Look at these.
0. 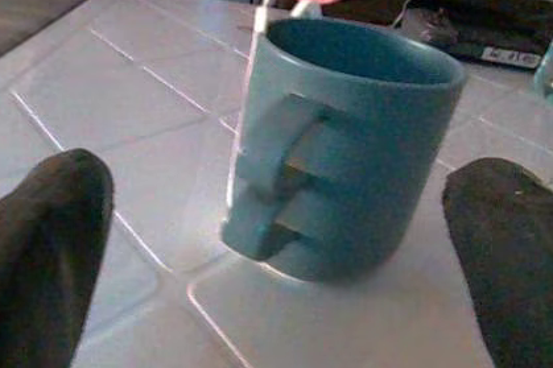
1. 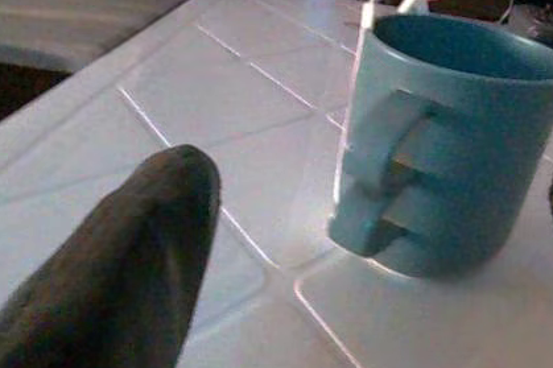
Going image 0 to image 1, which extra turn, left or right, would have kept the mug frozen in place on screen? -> Right.
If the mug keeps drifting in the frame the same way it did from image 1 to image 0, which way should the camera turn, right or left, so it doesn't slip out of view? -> Left.
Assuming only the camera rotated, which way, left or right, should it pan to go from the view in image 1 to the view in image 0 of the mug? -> Right.
